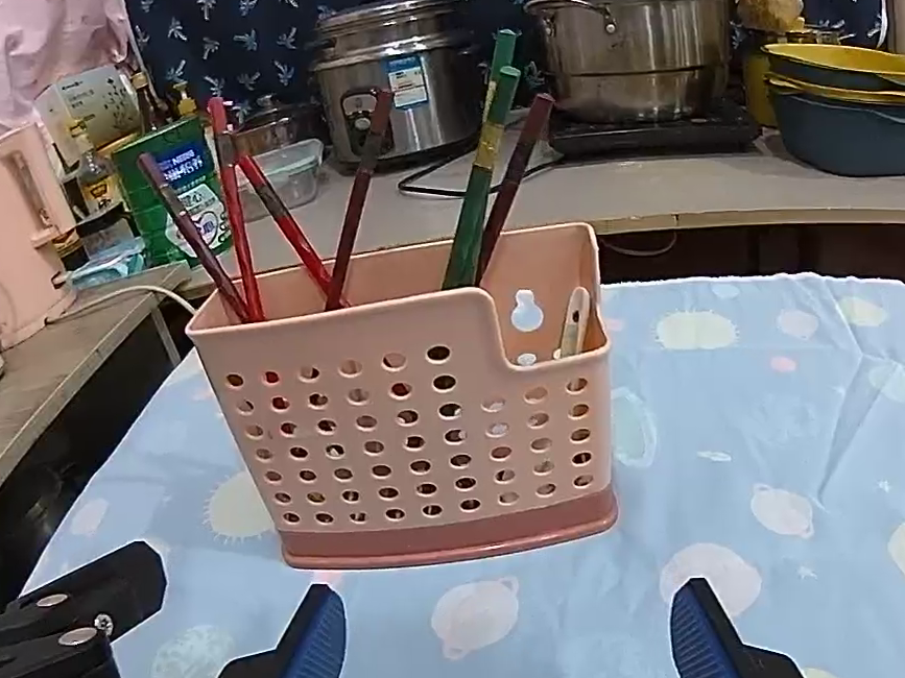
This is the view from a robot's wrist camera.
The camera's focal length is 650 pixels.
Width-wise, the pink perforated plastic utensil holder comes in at 0.177 meters.
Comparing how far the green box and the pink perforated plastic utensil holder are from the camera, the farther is the green box.
